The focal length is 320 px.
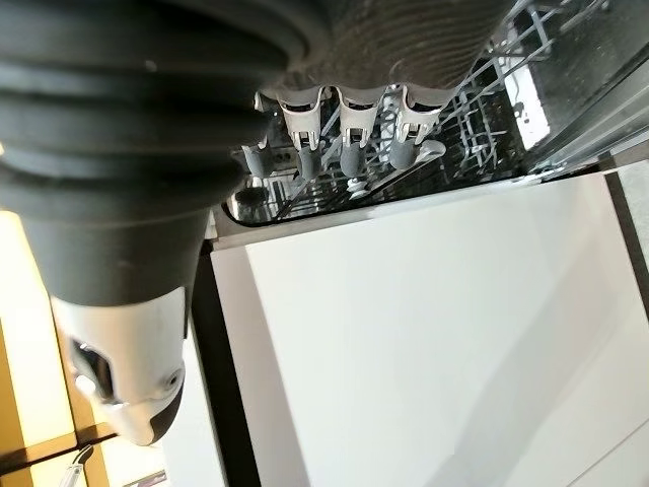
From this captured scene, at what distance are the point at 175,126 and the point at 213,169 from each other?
0.01m

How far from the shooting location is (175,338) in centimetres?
8.3

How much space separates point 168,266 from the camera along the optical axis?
6.6 centimetres

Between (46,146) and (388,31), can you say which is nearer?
(46,146)

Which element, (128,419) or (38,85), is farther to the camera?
(128,419)

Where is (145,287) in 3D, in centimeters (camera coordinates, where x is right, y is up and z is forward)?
(-3.4, -0.6, 6.6)

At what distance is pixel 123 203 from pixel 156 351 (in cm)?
4.4

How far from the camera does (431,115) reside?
0.14 metres

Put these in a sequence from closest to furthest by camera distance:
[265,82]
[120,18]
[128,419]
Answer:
[120,18] < [265,82] < [128,419]

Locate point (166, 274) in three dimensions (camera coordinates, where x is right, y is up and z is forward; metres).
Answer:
(-0.030, -0.003, 0.067)

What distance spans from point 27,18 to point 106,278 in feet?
0.13

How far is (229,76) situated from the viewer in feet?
0.17

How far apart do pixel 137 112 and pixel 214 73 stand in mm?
13

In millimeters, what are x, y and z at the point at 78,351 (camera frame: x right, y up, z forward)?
(-51, -21, 72)

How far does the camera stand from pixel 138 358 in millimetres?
77

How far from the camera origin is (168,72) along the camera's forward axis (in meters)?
0.04

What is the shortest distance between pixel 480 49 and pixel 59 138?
98 mm

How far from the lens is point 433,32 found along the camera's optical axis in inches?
2.85

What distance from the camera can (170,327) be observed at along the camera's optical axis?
0.08 meters

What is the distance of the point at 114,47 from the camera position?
0.04 m

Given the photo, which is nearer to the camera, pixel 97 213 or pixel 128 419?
pixel 97 213

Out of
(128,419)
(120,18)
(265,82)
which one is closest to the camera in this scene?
(120,18)
